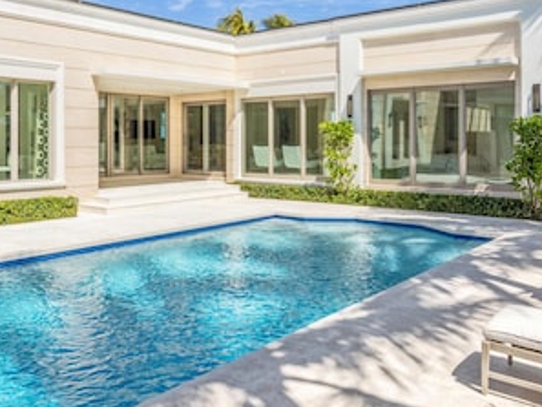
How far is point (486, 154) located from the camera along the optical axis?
14.7 m

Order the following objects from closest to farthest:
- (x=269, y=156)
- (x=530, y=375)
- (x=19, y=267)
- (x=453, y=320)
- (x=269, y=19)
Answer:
(x=530, y=375)
(x=453, y=320)
(x=19, y=267)
(x=269, y=156)
(x=269, y=19)

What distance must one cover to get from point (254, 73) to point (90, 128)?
611 centimetres

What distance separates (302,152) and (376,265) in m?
7.96

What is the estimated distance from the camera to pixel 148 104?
61.9ft

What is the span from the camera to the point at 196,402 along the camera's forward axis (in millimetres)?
4376

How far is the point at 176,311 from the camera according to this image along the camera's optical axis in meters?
7.42

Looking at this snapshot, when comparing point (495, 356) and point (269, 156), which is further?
point (269, 156)

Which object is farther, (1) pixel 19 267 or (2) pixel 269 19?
(2) pixel 269 19

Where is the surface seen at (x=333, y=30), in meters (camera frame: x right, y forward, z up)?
(1.82, 16.36, 5.16)

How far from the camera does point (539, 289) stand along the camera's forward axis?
24.8 feet

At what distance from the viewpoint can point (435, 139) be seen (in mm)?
15364

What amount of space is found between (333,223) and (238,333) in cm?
749

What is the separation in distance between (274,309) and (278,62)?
11.5 m

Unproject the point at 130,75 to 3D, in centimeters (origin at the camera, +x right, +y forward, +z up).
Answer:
(-377, 1462, 343)

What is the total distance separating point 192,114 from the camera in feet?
63.6

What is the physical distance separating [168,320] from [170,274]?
2.21 m

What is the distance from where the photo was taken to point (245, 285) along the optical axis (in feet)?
28.5

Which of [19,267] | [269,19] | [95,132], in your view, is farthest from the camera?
[269,19]

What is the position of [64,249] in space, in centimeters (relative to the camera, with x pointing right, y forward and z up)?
(-371, 1009, -79)

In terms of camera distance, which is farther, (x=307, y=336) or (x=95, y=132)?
(x=95, y=132)

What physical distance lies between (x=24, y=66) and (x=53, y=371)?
30.8 ft

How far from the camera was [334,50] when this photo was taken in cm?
1643
